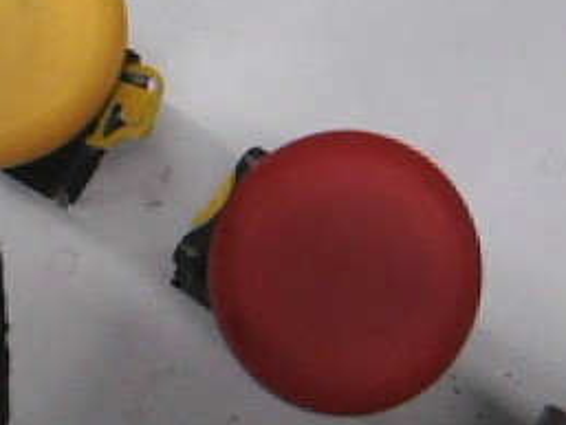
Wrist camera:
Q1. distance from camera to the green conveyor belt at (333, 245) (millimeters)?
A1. This photo doesn't show any green conveyor belt.

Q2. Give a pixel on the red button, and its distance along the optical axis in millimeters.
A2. (346, 274), 151 mm

